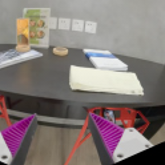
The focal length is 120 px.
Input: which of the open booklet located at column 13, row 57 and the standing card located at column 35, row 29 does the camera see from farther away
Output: The standing card
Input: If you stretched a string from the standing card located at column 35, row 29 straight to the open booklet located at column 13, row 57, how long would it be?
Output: 30.0 centimetres
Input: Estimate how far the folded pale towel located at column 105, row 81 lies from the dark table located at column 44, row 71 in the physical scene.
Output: 29.2 centimetres
